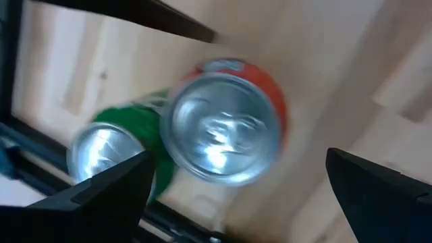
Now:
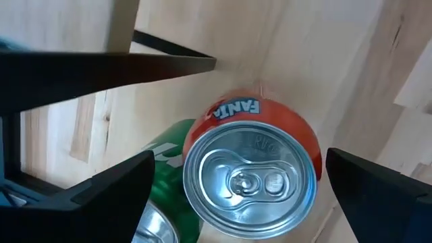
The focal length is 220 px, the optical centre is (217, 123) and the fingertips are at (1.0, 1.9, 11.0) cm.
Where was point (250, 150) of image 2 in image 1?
[226, 103]
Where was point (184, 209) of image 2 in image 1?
[165, 157]
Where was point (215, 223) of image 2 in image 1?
[185, 165]
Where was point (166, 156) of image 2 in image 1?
[154, 105]
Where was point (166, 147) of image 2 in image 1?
[156, 100]
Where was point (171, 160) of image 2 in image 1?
[158, 109]
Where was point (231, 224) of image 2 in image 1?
[199, 169]
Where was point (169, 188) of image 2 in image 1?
[152, 130]
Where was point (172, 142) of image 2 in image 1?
[160, 96]
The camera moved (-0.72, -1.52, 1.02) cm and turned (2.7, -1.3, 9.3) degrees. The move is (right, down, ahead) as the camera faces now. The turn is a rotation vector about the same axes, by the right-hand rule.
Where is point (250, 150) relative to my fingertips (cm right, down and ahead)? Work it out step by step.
Same point in image 1: (226, 103)
Lens distortion: small
With the camera's turn undone = (226, 103) rotated by (-2.7, 1.3, -9.3) degrees = (228, 112)
Disparity in y = 112 - 150 = -38 px
Pixels from centre = 112 - 123 = -11 px
Depth = (focal length * move down - pixels from centre * move ahead) / disparity = (220 * (-1.52) - (-11) * 1.02) / (-38) = (-334.4 - (-11.22)) / (-38) = -323.18 / (-38) = 8.5 cm
Right of the camera = (x - centre x) * depth / focal length = (250 - 217) * 8.5 / 220 = 1.3 cm
Down from the camera = (y - centre y) * depth / focal length = (150 - 123) * 8.5 / 220 = 1.0 cm
From the fingertips = (right, down, depth) - fingertips = (1.3, 1.0, 8.5) - (1.0, 1.9, 11.0) = (0.3, -0.9, -2.5) cm
If I closed now, would that point be between the fingertips? maybe
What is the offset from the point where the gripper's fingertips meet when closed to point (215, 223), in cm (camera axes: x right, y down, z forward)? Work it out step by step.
Same point in image 1: (185, 165)
Lens distortion: small
With the camera's turn undone = (185, 165) rotated by (-2.7, 1.3, -9.3) degrees = (198, 180)
Disparity in y = 180 - 223 = -43 px
Pixels from centre = 180 - 123 = 57 px
Depth = (focal length * move down - pixels from centre * move ahead) / disparity = (220 * (-1.52) - 57 * 1.02) / (-43) = (-334.4 - 58.14) / (-43) = -392.54 / (-43) = 9.1 cm
Right of the camera = (x - centre x) * depth / focal length = (215 - 217) * 9.1 / 220 = -0.1 cm
Down from the camera = (y - centre y) * depth / focal length = (223 - 123) * 9.1 / 220 = 4.1 cm
From the fingertips = (right, down, depth) - fingertips = (-0.1, 4.1, 9.1) - (1.0, 1.9, 11.0) = (-1.1, 2.2, -1.9) cm
If I closed now, would that point be between the fingertips? maybe
